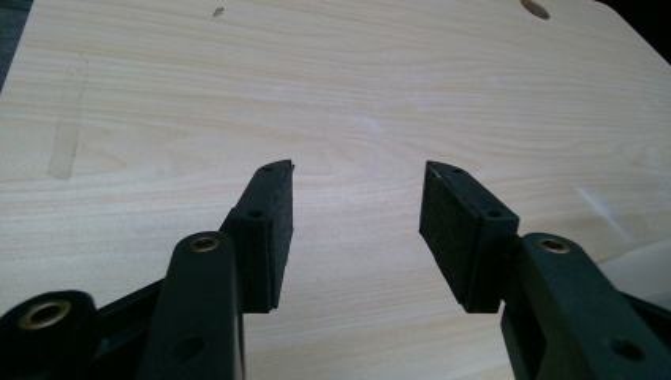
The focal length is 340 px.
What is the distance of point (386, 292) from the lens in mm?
183

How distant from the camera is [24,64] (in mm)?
187

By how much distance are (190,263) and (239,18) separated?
0.25m

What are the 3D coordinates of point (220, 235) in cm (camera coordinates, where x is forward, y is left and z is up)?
(7.8, 2.6, -1.0)

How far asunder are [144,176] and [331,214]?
3.96 inches

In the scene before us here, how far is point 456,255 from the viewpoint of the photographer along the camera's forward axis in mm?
90

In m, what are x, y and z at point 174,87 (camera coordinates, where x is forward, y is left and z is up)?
(0.210, 0.098, 0.063)

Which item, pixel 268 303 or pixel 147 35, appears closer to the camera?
pixel 268 303

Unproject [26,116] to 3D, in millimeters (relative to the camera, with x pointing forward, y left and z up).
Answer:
(172, 156, 37)

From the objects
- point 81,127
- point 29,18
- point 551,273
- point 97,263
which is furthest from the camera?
point 29,18

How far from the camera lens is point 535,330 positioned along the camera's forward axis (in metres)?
0.07

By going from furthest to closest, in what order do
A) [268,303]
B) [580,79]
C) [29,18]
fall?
[580,79] → [29,18] → [268,303]

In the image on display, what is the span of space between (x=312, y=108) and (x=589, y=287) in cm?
20.0

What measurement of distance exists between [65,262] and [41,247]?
0.01 m

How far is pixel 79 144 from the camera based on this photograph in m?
0.17

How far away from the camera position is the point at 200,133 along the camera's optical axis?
199 mm

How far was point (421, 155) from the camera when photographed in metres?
0.25

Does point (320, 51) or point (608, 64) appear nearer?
point (320, 51)

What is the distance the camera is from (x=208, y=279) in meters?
0.06

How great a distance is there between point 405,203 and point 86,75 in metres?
0.20

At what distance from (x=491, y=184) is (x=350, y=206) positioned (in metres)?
0.12

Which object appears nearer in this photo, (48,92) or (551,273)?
(551,273)

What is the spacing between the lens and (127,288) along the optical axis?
0.481 ft
